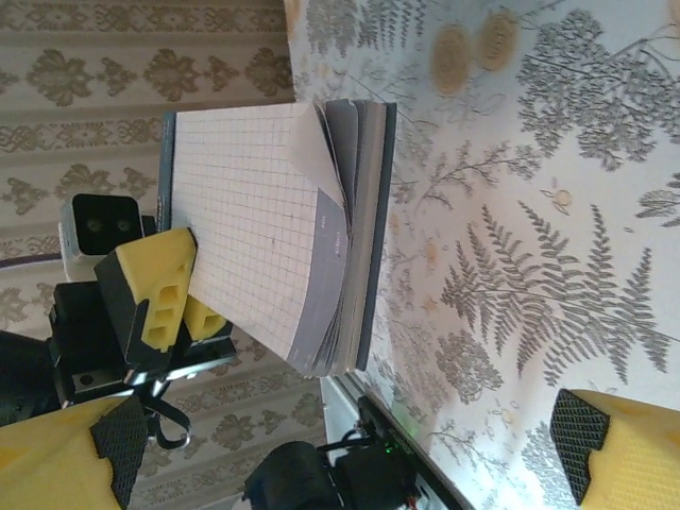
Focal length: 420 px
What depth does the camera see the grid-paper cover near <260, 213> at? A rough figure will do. I'd say 16 centimetres.
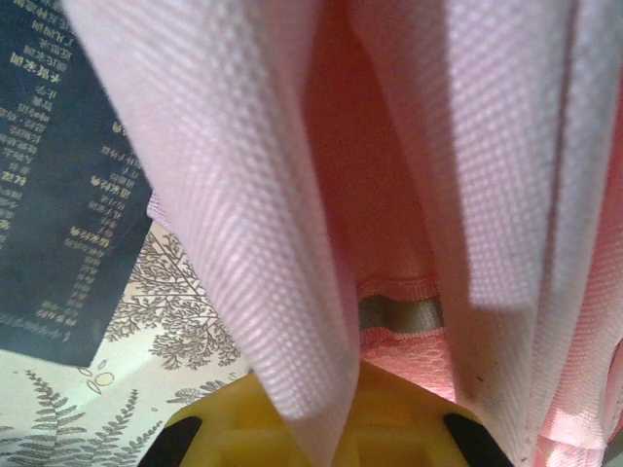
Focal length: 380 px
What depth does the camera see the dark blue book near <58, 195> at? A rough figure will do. I'd say 11 centimetres.
